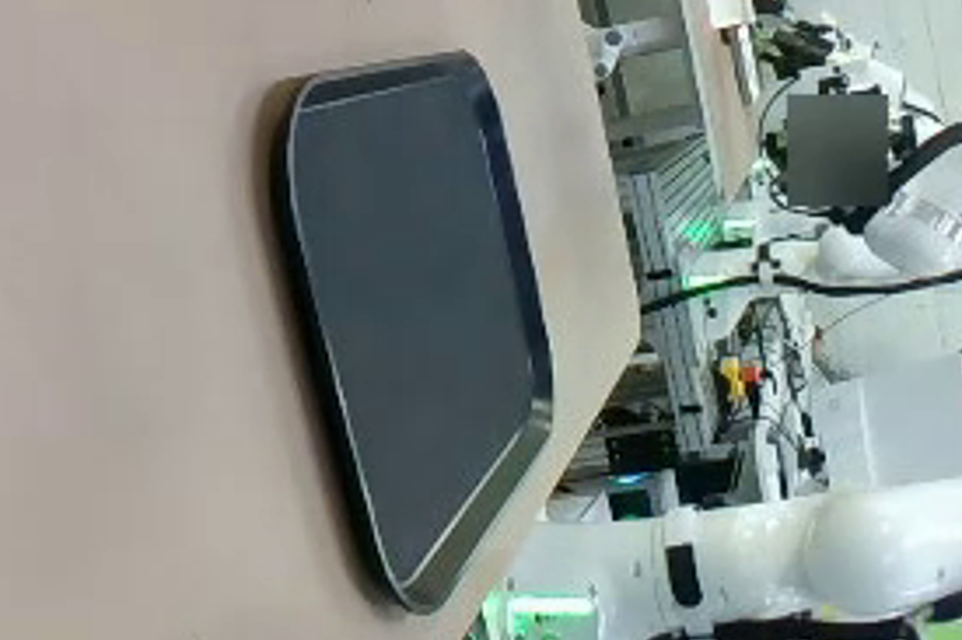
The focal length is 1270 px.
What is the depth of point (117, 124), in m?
0.43
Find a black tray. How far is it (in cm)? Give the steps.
Position in the image: (400, 204)
Edge pixels: (368, 73), (472, 551)
Size in the image = sqrt((472 - 368)^2 + (551 - 73)^2) = 489 px
Physical size ≈ 27.1 cm
Distance = focal length * physical size / size in the image = 1270 * 27.1 / 489 = 70.4 cm
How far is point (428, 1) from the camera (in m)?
0.81
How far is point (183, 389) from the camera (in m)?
0.45
